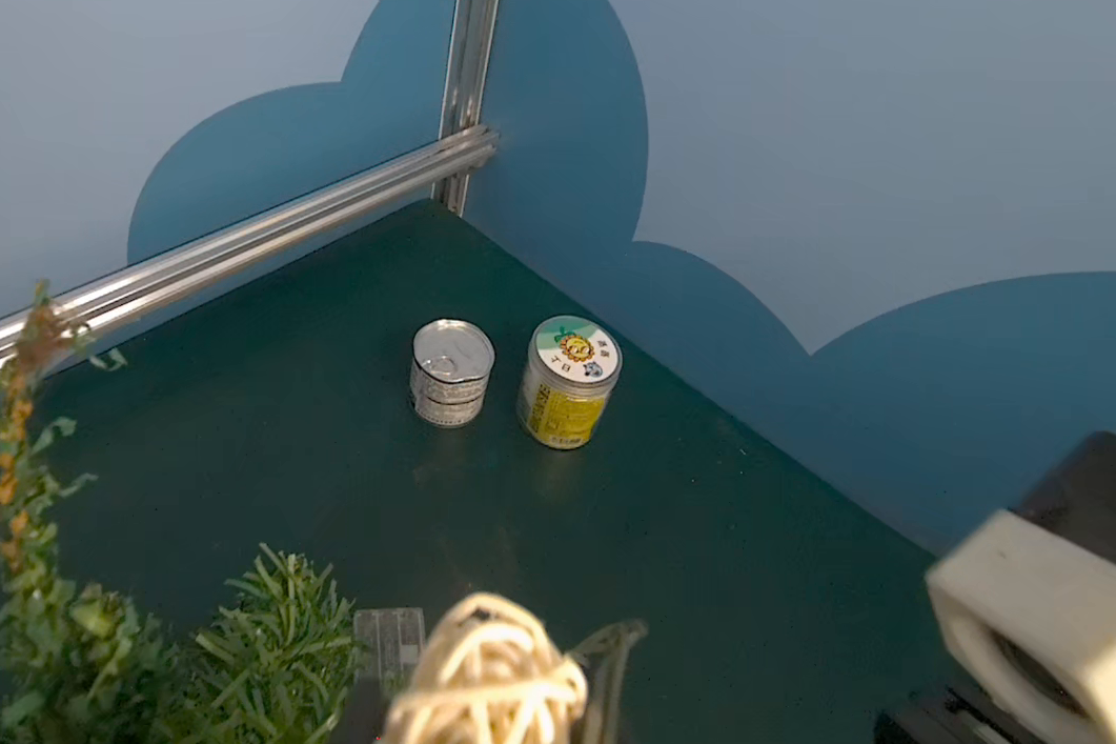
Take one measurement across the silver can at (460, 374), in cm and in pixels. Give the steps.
Physical size: about 6.8 cm
Edges: (412, 369), (488, 377)
Size in the image = sqrt((488 - 412)^2 + (377 - 369)^2) = 76 px
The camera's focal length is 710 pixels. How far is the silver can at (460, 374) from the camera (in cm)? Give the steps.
Distance from the camera = focal length * physical size / size in the image = 710 * 6.8 / 76 = 63.5 cm
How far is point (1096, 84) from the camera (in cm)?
46.6
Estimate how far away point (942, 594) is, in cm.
13.9
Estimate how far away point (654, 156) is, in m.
0.72
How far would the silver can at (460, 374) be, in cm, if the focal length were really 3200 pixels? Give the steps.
Distance from the camera = focal length * physical size / size in the image = 3200 * 6.8 / 76 = 286.3 cm
